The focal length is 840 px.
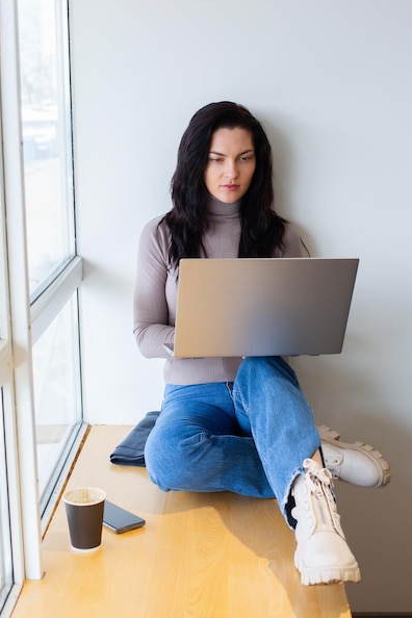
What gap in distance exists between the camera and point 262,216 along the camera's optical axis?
2.16m

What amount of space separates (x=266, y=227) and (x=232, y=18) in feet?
1.76

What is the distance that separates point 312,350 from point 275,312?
17 centimetres

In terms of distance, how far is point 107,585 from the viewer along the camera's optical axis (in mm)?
1653

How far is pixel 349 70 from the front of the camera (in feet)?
7.06

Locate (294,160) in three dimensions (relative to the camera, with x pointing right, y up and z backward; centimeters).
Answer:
(24, 39, -221)

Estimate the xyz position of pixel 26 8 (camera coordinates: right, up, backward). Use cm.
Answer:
(-38, 63, -176)

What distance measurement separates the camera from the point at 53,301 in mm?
1917

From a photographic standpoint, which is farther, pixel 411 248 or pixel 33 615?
pixel 411 248

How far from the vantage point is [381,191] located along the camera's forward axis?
2.23 m

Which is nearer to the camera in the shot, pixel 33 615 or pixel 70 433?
pixel 33 615

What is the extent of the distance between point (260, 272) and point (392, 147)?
2.25ft

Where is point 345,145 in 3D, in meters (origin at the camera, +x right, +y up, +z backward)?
(0.37, 0.43, -2.20)

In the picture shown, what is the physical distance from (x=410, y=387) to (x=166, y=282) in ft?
2.50

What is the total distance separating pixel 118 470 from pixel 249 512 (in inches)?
15.3

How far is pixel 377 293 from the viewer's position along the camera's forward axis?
230cm

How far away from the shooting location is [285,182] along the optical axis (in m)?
2.23

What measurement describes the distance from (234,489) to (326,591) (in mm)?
373

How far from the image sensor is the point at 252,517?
193 centimetres

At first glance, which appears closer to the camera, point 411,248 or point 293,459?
point 293,459

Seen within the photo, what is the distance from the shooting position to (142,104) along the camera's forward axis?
7.13 feet
